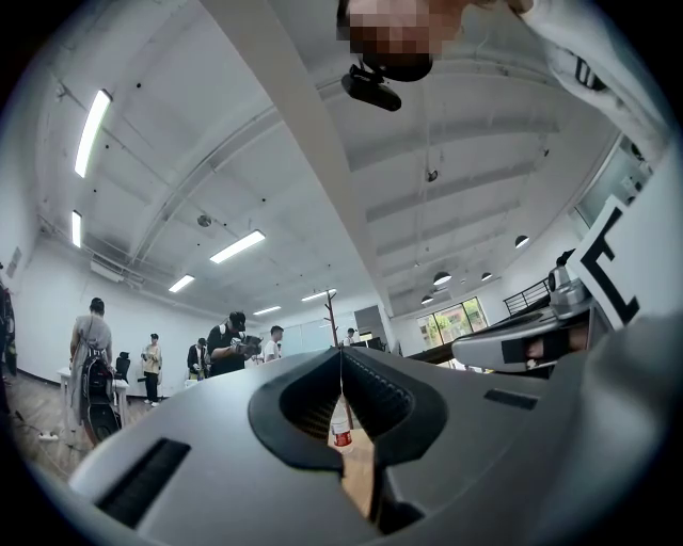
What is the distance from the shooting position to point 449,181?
2968 mm

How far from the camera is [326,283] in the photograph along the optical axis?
6.189 meters

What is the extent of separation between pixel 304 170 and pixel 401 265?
15.275ft

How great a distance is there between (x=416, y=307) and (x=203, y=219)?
25.941 ft

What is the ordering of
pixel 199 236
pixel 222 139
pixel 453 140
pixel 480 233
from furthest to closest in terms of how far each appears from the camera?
1. pixel 480 233
2. pixel 199 236
3. pixel 453 140
4. pixel 222 139

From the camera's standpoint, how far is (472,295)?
6160 millimetres

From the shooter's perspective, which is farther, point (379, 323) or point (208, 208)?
point (379, 323)

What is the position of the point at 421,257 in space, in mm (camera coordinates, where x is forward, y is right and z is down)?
(5467, 2901, -481)

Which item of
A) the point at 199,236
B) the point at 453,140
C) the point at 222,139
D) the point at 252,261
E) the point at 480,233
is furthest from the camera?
the point at 480,233

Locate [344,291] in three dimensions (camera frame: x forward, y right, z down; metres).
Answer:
(6.237, 0.131, 0.818)

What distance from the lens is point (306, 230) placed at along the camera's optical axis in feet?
11.676

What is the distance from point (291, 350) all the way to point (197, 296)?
12.895ft

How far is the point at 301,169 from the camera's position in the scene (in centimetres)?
226.2

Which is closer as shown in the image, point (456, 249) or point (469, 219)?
point (469, 219)

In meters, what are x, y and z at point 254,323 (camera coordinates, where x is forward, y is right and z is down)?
(6.245, -3.692, 2.272)

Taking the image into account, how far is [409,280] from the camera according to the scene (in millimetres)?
6669

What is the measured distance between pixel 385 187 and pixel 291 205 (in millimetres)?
1871

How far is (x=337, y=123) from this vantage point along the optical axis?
69.44 inches

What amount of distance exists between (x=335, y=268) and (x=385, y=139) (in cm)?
393.5

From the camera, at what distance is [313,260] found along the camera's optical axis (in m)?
4.684

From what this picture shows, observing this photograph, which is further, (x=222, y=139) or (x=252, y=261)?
(x=252, y=261)

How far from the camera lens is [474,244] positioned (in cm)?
497.1

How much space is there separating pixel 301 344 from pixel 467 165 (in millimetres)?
7369
